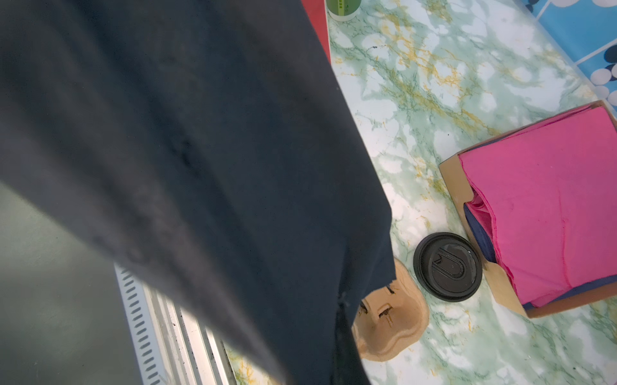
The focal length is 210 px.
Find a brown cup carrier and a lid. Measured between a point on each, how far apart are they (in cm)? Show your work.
Brown cup carrier: pixel (390, 322), depth ≈ 28.1 cm
Lid: pixel (446, 261), depth ≈ 30.7 cm
Gap in the image plane ≈ 11.0 cm
Depth gap = 30.7 − 28.1 = 2.6 cm
Total distance = √(gap in the image plane² + depth gap²) = √(11.0² + 2.6²) = 11.3 cm
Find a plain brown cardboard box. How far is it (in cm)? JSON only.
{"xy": [459, 189], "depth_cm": 31.2}
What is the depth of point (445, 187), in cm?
34.6
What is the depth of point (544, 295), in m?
0.273
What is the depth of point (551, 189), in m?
0.284
